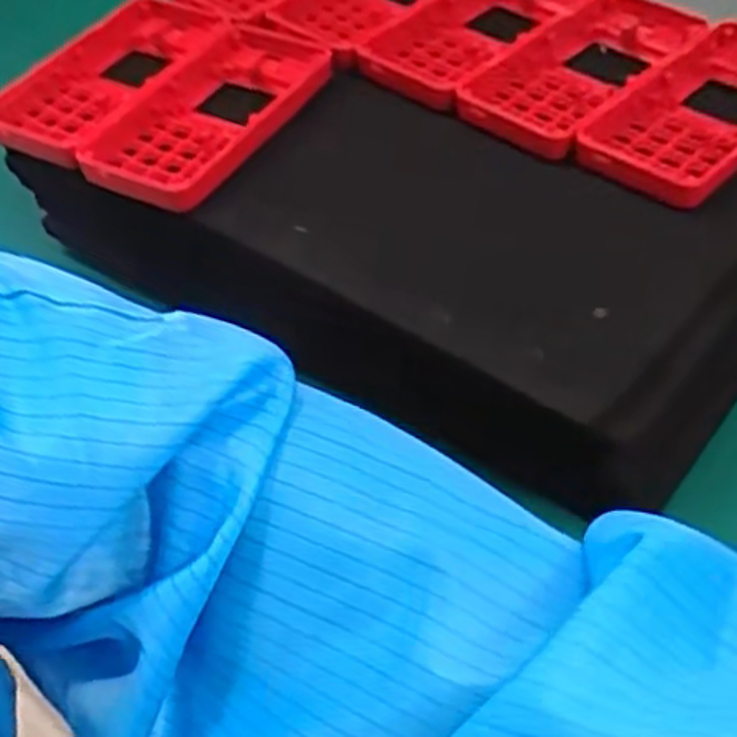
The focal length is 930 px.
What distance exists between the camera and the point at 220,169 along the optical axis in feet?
1.392

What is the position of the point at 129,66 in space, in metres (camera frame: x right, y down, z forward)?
(-0.119, -0.148, 0.497)

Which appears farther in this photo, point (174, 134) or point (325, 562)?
point (174, 134)

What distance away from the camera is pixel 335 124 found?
48.5 centimetres

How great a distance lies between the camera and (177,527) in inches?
8.92

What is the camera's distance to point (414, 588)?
209 mm

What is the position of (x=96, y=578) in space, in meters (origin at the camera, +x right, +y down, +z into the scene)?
(-0.070, 0.054, 0.236)

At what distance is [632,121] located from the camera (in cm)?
42.3

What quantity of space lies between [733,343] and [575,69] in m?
0.165

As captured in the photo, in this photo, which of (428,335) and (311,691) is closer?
(311,691)

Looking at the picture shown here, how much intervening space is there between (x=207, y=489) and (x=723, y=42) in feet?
1.164

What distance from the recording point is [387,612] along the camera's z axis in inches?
8.24

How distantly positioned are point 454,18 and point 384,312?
0.214 meters

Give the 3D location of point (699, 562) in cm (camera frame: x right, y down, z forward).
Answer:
(7.4, 4.3, 20.2)

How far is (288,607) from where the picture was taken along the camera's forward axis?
219 millimetres

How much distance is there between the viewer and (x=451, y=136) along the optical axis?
457 mm

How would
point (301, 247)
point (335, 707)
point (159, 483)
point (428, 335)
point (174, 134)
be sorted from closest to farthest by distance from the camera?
point (335, 707) → point (159, 483) → point (428, 335) → point (301, 247) → point (174, 134)

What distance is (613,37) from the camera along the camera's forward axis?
47.9cm

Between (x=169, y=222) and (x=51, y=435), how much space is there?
0.726ft

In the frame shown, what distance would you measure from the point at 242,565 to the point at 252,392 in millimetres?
44

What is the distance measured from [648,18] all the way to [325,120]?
163 millimetres

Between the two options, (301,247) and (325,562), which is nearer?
(325,562)

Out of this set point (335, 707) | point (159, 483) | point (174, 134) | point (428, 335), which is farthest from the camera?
point (174, 134)
